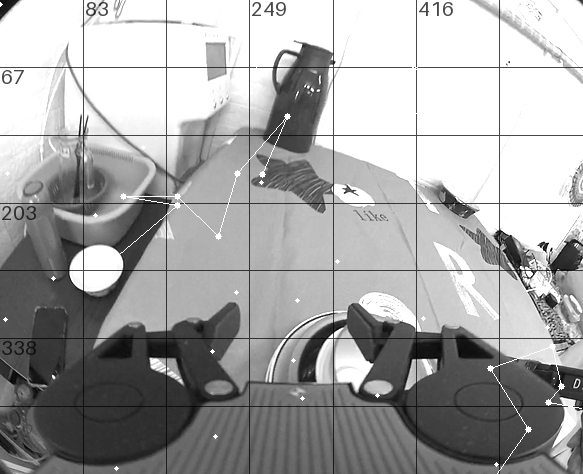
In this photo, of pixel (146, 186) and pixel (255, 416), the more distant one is pixel (146, 186).
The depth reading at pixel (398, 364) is 7.0 cm.
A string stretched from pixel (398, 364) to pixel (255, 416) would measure 4.4 cm.
